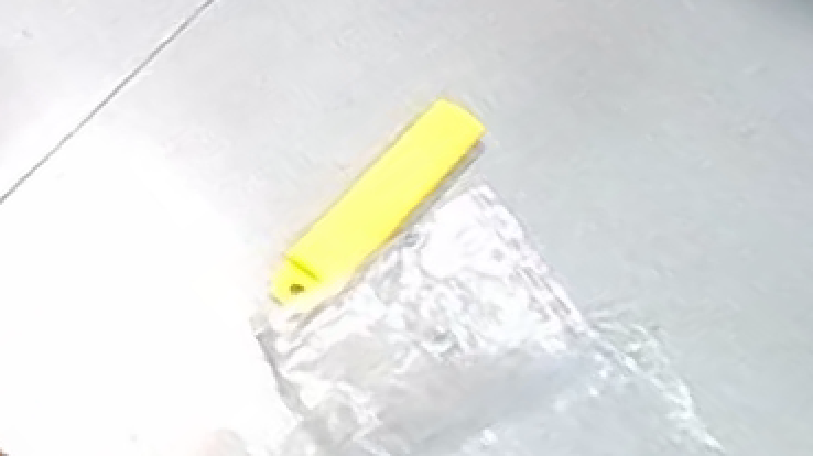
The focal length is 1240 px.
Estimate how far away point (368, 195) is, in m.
0.517
